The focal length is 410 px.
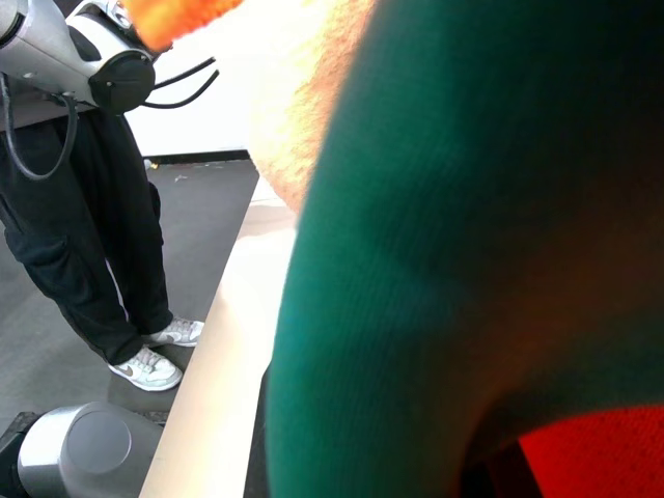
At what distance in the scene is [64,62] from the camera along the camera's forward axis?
0.932ft

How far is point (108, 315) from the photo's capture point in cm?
94.2

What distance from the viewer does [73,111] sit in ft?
1.112

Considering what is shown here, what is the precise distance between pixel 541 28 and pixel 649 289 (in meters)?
0.044

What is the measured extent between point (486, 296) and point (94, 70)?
33.6 cm

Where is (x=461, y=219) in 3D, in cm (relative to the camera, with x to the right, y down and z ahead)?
(1.9, -0.4, 5.7)

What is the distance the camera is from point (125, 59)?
12.20 inches

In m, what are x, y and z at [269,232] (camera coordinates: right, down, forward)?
(-0.060, -0.017, 0.429)

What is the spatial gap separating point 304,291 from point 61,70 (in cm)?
31.9

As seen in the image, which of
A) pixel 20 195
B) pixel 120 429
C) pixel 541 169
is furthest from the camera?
pixel 20 195

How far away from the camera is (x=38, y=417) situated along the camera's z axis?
358 millimetres

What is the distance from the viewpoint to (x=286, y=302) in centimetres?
6.3

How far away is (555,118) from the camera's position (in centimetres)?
5.1

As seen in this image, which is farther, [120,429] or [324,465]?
[120,429]

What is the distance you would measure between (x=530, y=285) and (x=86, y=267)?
982mm

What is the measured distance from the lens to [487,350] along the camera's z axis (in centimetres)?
6.4

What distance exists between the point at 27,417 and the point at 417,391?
1.395 ft

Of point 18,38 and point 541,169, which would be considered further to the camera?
point 18,38

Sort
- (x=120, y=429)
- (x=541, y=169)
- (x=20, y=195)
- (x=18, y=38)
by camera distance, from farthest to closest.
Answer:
(x=20, y=195) → (x=120, y=429) → (x=18, y=38) → (x=541, y=169)

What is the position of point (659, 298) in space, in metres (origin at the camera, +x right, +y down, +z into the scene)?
(0.053, 0.008, 0.064)

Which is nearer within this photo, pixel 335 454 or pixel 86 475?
pixel 335 454

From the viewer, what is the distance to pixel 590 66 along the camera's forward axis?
0.049 m
